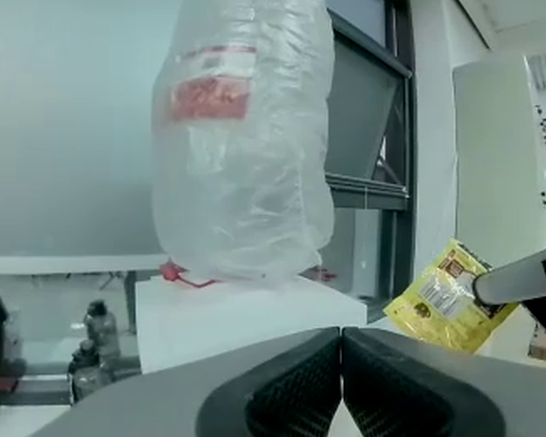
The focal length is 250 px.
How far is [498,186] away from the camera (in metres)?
0.991

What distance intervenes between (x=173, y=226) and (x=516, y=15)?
3.667 m

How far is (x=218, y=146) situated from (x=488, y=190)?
1428 millimetres

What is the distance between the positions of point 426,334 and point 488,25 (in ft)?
11.502

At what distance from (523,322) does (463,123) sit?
48.36 inches

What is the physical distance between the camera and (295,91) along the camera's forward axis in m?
0.317

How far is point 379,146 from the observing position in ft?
4.777

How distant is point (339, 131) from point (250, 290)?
3.690 ft

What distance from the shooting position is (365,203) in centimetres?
125.9

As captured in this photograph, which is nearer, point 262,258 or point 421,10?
point 262,258

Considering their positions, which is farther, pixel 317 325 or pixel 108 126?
pixel 108 126

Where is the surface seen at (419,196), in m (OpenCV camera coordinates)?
(0.920, -0.136, 1.412)

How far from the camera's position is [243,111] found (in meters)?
0.293

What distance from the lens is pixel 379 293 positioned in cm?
165.0

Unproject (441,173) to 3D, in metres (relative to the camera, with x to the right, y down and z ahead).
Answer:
(1.005, -0.276, 1.285)

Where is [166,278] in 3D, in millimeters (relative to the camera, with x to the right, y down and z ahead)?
(-154, 86, 362)

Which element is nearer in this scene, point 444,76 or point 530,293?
point 530,293

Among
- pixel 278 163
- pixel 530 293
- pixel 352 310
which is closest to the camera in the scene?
pixel 530 293

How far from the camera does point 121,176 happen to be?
79.3cm

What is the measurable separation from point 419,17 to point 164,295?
227.5 centimetres

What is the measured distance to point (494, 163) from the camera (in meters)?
1.003

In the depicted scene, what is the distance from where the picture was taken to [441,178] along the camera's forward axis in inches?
50.57

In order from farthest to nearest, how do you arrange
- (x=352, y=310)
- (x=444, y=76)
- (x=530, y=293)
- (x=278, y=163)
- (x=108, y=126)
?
(x=444, y=76), (x=108, y=126), (x=352, y=310), (x=278, y=163), (x=530, y=293)
